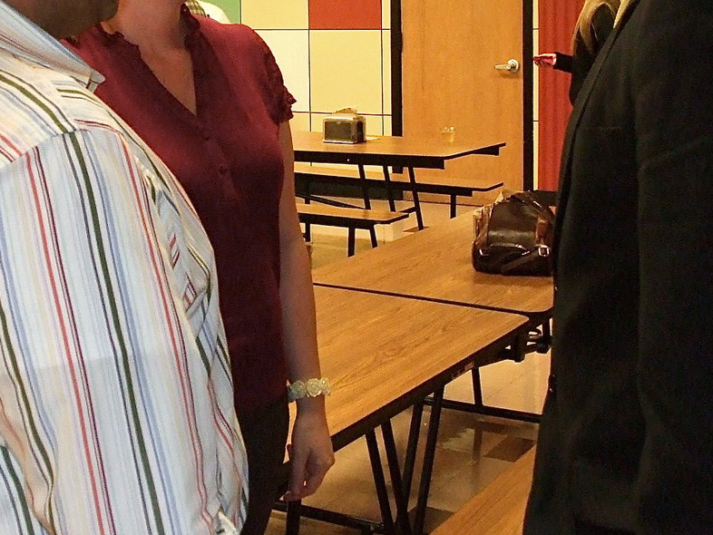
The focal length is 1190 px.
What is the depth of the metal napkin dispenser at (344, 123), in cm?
690.6
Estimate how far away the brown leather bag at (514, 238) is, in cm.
348.4
